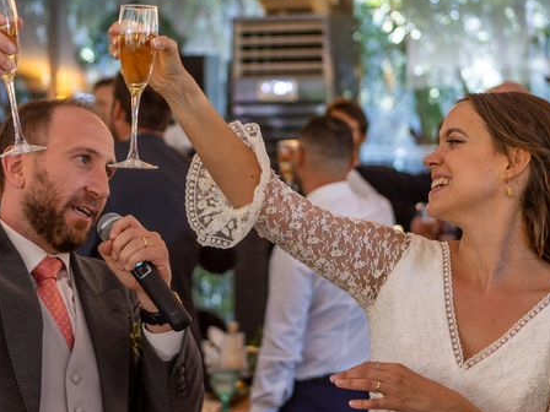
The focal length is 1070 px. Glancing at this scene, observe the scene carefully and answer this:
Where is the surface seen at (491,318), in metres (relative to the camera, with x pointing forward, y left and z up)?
(2.06, -0.42, -0.22)

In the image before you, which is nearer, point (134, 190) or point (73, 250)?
point (73, 250)

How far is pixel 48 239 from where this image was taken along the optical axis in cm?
208

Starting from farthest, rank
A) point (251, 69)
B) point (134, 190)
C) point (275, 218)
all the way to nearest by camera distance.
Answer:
point (251, 69)
point (134, 190)
point (275, 218)

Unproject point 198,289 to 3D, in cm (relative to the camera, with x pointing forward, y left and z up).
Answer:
(812, 58, -64)

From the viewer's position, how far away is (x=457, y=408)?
175cm

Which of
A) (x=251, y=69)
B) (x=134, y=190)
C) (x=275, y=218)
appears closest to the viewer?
(x=275, y=218)

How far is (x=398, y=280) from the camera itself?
210 cm

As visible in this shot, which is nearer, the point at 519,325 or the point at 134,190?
the point at 519,325

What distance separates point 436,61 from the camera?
8.00 metres

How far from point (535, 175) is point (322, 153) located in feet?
5.95

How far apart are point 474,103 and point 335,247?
413 mm

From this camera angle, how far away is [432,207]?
6.77ft

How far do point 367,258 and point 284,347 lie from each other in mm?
1710

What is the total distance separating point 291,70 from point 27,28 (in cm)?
242

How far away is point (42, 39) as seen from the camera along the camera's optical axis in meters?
8.62

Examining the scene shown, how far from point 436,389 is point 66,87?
23.7 feet

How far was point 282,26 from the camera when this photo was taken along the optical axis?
7598mm

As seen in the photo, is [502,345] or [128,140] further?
[128,140]

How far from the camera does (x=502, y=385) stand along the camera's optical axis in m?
1.98

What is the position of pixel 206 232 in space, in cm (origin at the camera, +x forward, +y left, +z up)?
(192, 12, -5)

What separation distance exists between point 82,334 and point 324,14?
5813 mm

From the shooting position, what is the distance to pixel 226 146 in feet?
6.24
